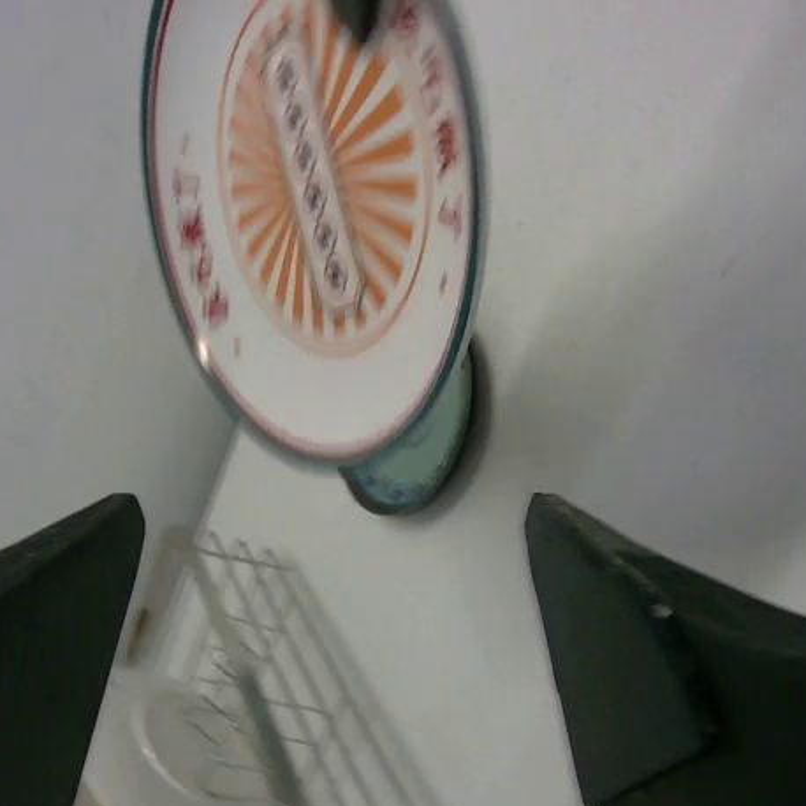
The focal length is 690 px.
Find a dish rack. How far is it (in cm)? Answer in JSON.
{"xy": [252, 641], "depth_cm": 63.5}
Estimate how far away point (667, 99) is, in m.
0.352
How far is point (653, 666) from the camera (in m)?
0.083
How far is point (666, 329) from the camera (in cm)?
33.2
